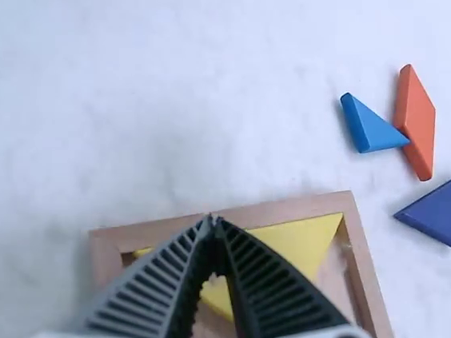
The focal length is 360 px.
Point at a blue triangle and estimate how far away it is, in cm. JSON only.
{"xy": [369, 125], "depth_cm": 17.8}
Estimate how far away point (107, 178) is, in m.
0.132
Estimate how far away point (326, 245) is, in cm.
15.9
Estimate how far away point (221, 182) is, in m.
0.148
